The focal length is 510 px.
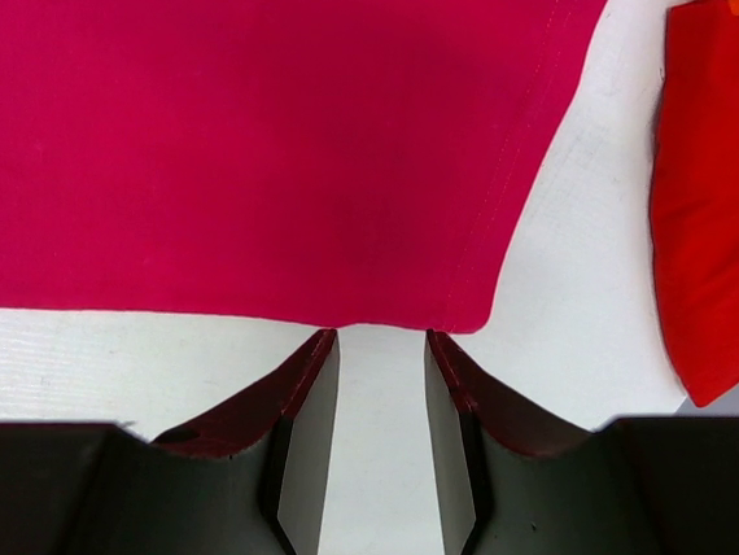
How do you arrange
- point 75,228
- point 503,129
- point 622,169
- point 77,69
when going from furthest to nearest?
point 622,169, point 503,129, point 75,228, point 77,69

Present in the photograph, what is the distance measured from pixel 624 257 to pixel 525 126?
0.350 ft

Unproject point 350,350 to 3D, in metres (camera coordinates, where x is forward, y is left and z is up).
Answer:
(0.237, 0.009, -0.034)

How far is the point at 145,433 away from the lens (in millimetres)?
221

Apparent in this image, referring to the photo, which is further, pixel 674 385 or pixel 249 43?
pixel 674 385

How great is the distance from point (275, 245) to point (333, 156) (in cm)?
4.1

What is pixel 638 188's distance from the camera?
0.25 metres

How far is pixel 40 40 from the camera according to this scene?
0.487ft

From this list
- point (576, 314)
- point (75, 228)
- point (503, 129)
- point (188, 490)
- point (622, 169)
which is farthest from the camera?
point (576, 314)

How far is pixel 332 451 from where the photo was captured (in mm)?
263

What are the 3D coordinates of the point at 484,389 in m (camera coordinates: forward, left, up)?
(0.096, -0.022, -0.021)

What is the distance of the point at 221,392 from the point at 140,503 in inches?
7.47

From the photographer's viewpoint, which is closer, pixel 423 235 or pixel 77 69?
pixel 77 69

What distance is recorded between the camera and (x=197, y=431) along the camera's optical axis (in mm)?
77

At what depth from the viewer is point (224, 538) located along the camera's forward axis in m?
0.06

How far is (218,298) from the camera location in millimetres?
203

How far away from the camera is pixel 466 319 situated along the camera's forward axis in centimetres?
24.6

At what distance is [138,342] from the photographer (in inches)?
7.94

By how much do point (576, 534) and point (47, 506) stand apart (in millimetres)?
40

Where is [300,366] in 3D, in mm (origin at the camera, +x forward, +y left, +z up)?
(112, 15, -19)

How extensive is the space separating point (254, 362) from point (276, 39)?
5.10 inches

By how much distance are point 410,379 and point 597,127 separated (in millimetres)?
148

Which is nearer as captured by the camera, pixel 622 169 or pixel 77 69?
pixel 77 69
